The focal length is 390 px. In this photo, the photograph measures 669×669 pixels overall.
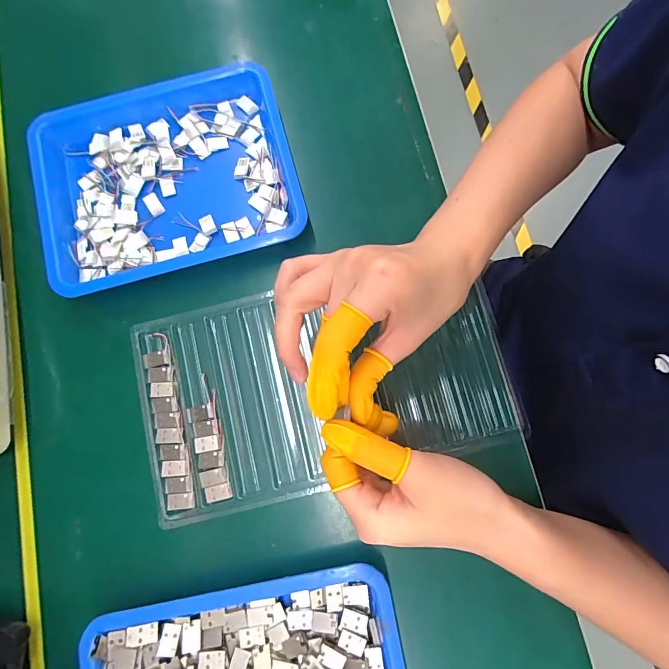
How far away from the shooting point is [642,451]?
0.213 m

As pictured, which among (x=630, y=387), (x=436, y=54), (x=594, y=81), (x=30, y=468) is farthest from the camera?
(x=436, y=54)

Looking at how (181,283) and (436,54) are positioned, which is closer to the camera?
(181,283)

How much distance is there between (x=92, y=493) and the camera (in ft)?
1.019

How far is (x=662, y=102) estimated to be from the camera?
8.46 inches

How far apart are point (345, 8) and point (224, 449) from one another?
0.428m

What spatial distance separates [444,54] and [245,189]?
1.233 metres

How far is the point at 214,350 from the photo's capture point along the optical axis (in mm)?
324

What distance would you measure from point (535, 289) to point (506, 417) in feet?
0.356

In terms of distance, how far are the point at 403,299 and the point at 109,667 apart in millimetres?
314

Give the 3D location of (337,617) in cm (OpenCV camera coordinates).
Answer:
(0.2, 20.0, 27.7)

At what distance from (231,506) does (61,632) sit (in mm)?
152

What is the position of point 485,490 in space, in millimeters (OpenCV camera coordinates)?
(82, 84, 211)

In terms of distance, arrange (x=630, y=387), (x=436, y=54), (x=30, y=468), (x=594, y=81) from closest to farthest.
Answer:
(x=630, y=387), (x=594, y=81), (x=30, y=468), (x=436, y=54)

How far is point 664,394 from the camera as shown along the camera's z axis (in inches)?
7.76

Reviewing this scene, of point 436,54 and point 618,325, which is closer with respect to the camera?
point 618,325

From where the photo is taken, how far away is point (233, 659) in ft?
0.897

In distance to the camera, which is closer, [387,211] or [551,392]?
[551,392]

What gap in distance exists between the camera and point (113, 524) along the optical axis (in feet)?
0.989

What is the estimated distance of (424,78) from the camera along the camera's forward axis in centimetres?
120.8

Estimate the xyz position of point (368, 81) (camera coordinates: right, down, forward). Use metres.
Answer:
(0.032, -0.236, 0.365)

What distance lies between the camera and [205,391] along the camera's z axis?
0.315 metres

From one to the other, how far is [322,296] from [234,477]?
0.581 feet
